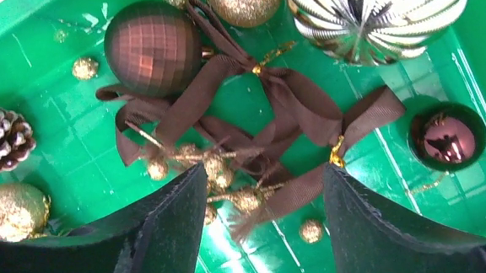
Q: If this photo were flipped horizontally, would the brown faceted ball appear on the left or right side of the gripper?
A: Right
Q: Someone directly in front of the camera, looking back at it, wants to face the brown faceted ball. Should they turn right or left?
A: Right
